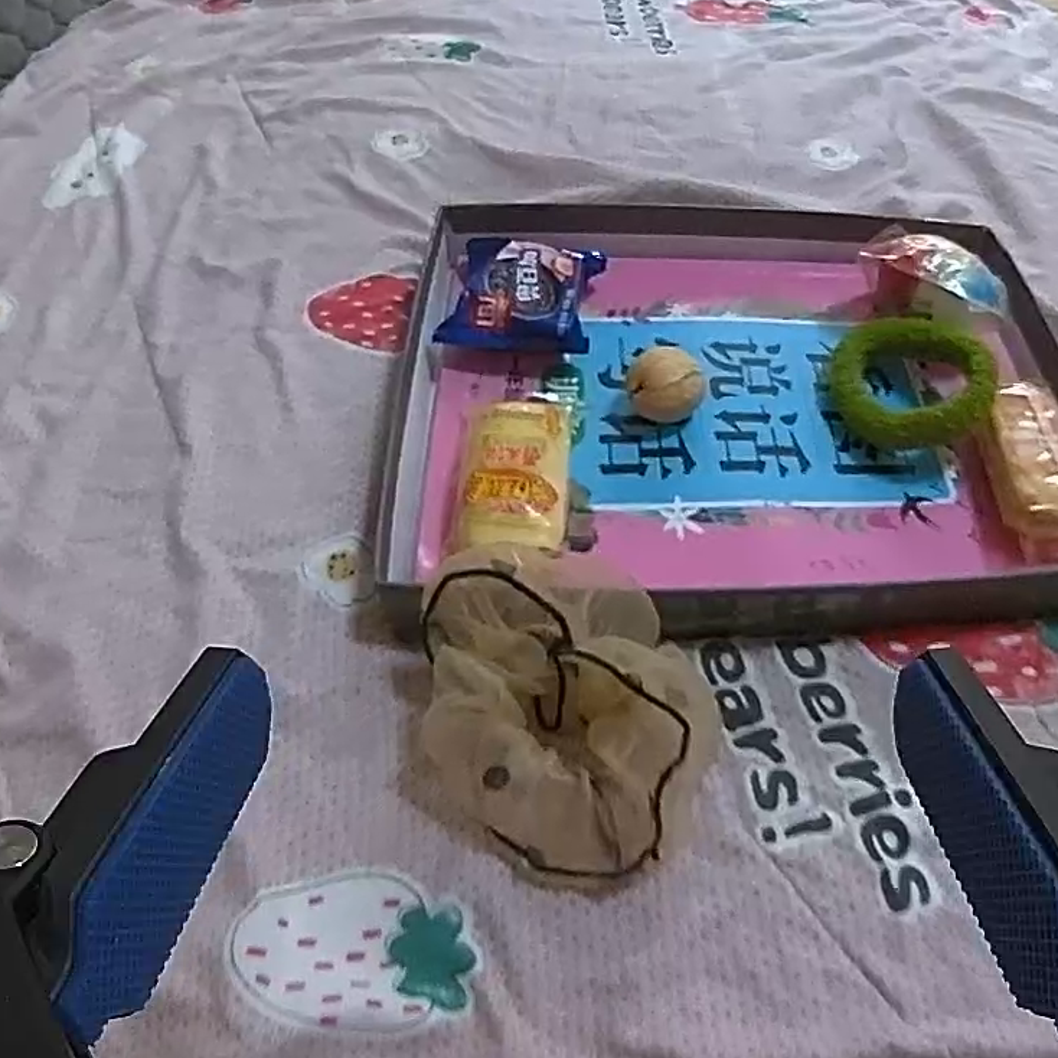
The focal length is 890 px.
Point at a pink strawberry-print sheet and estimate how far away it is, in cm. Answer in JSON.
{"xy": [143, 350], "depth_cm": 40.6}
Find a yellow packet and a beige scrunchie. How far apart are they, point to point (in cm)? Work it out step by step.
Yellow packet: at (513, 476), depth ≈ 33.1 cm
Beige scrunchie: at (552, 725), depth ≈ 27.1 cm
Gap across the image ≈ 7.7 cm
Depth gap = 33.1 − 27.1 = 6.0 cm
Straight-line distance = √(gap across the image² + depth gap²) = √(7.7² + 6.0²) = 9.8 cm
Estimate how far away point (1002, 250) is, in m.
0.444
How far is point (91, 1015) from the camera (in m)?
0.056
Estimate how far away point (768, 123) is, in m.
0.561
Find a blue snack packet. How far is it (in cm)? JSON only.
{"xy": [522, 296], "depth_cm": 40.9}
